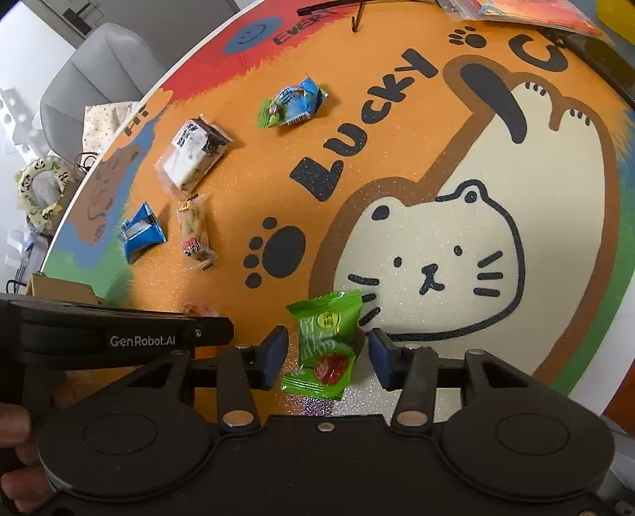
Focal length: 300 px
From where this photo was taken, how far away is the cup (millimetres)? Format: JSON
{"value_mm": null}
